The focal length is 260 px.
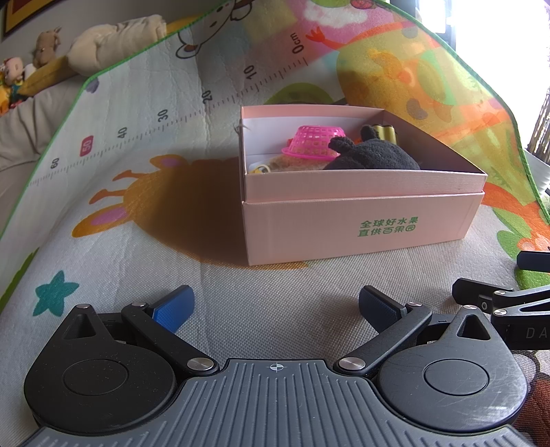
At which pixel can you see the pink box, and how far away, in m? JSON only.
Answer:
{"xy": [360, 227], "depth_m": 0.165}

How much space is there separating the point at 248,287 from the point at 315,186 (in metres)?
0.08

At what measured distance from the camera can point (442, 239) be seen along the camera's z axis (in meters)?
0.19

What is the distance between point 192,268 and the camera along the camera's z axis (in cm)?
17.3

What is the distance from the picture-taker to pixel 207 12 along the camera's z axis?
450 mm

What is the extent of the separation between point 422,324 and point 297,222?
97mm

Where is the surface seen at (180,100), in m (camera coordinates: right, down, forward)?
(-0.194, -0.261, 0.461)

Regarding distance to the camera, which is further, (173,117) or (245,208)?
(173,117)

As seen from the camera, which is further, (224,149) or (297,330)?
(224,149)

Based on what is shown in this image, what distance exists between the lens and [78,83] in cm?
66.3

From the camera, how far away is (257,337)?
0.13m

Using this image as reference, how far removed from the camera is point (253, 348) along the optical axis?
12.8 centimetres

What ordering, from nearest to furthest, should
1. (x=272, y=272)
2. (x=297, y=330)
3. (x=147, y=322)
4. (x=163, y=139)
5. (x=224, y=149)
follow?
(x=147, y=322) < (x=297, y=330) < (x=272, y=272) < (x=224, y=149) < (x=163, y=139)

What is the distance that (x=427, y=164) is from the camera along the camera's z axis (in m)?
0.23

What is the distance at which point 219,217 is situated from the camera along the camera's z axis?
221mm

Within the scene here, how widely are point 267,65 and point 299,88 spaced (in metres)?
0.08

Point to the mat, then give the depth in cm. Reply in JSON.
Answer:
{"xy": [137, 213], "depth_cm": 21.4}

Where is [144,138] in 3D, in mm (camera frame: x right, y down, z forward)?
(-255, -172, 436)

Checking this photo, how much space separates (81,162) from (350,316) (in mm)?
580
